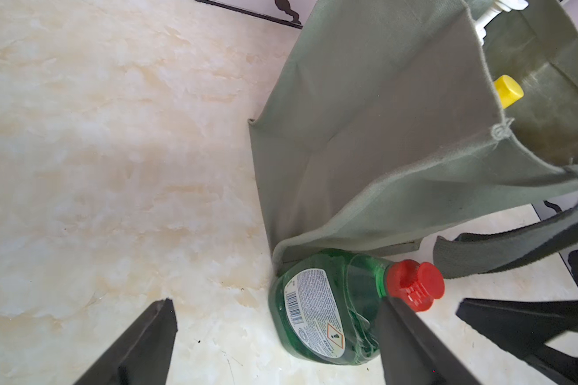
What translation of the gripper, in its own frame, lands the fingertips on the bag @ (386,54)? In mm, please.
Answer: The hand-frame displacement from the fingertips to the bag @ (386,54) is 87 millimeters right, 47 millimeters up and 173 millimeters forward.
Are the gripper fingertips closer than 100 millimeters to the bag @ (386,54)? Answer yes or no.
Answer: no
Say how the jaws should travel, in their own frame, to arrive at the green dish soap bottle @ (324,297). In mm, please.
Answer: Move the gripper 42 millimeters right, 125 millimeters down and 105 millimeters forward.
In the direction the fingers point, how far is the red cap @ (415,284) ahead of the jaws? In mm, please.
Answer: 64 millimeters ahead.
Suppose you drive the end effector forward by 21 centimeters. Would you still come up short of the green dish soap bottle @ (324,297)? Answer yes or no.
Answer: no
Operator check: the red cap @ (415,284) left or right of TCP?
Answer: Going by the photo, right.
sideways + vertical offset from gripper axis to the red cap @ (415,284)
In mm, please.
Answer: In the gripper's frame, pointing the fingers straight at the red cap @ (415,284) calls for a shift of 87 millimeters right and 62 millimeters down.
